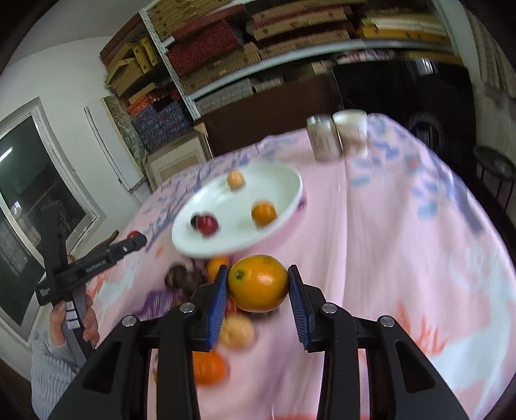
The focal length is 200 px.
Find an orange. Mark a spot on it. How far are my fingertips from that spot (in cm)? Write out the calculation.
Where the fingertips would meet: at (261, 275), depth ≈ 12.9 cm
Orange: at (258, 283), depth ≈ 10.8 cm
Forward = object depth - fingertip depth = 10.8 - 12.9 = -2.1 cm
Right of the fingertips ≈ -0.2 cm
Down from the fingertips ≈ -0.1 cm
Distance = √(forward² + right² + down²) = √((-2.1)² + (-0.2)² + (-0.1)²) = 2.1 cm
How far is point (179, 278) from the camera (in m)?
0.277
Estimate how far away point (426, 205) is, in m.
0.201
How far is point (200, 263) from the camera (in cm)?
31.4
